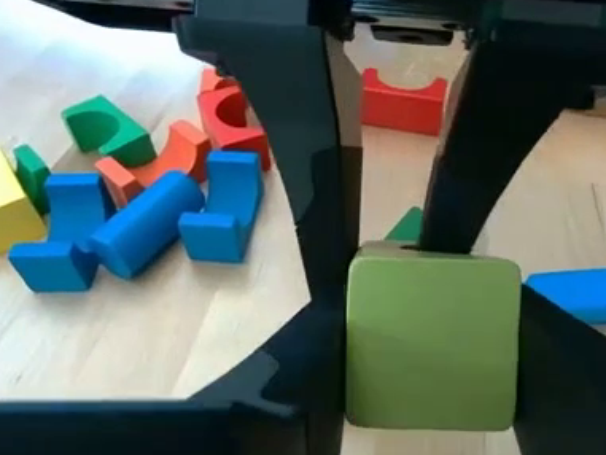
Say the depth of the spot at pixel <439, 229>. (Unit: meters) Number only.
0.106

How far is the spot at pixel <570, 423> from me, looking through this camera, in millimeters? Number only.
67

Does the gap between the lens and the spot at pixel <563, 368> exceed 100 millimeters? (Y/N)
N

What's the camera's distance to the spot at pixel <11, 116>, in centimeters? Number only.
39.5

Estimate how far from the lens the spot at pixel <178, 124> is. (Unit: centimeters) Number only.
33.0

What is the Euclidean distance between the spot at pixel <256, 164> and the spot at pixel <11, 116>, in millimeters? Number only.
210

